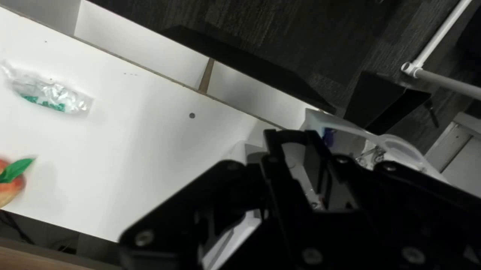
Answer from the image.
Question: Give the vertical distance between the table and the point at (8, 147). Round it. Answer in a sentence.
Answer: The point at (8, 147) is 0.00 m above the table.

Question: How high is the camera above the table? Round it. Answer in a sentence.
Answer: The camera is 0.36 m above the table.

